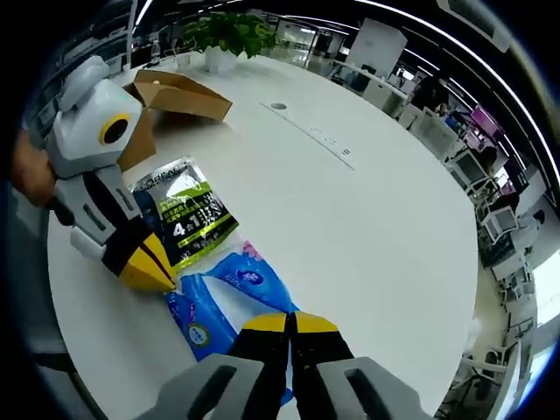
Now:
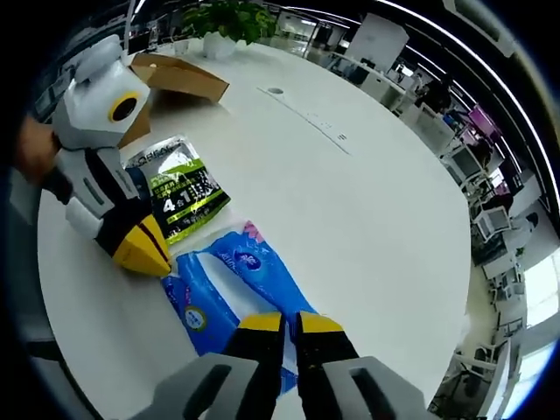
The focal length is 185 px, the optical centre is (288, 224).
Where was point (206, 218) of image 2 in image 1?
[215, 242]
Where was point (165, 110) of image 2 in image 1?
[170, 130]
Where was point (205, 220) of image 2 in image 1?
[214, 245]
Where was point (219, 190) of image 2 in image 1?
[227, 214]
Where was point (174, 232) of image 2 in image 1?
[185, 256]
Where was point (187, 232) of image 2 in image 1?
[198, 256]
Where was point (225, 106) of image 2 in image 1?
[229, 124]
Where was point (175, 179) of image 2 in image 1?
[183, 203]
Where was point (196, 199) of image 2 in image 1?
[205, 224]
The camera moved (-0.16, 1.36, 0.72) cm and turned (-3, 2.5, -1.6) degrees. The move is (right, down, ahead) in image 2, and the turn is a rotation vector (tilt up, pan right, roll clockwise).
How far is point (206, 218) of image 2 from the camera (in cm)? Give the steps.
Match in image 1: (215, 242)
Lens distortion: too large to triangulate
Depth by eye ≈ 17.8 cm
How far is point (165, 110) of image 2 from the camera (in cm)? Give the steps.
Match in image 1: (170, 130)
Lens distortion: too large to triangulate
Depth by eye ≈ 24.6 cm
